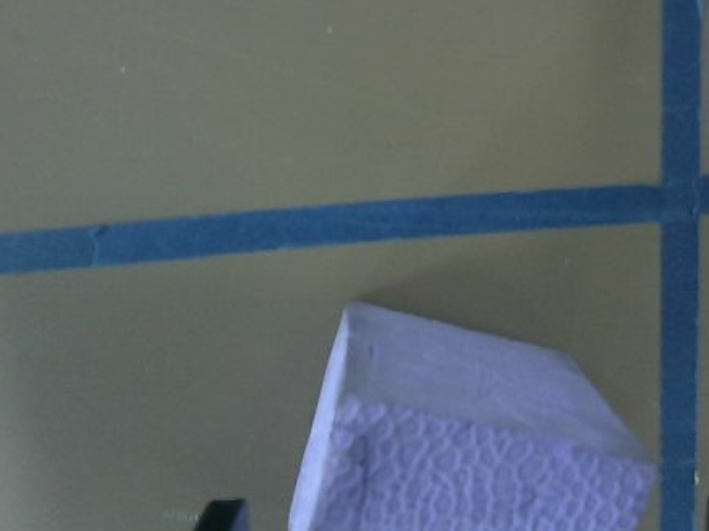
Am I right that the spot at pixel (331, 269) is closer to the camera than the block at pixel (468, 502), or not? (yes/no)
No.
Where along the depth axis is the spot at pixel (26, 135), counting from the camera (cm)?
17.9 cm from the camera.
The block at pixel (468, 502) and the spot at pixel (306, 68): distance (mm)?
Around 103 mm, point to point.
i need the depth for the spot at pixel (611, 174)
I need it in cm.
Its depth is about 17.8 cm.
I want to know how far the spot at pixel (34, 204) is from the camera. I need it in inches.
7.2 in, roughly.
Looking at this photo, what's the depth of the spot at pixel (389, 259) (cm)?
It's 18.4 cm away.
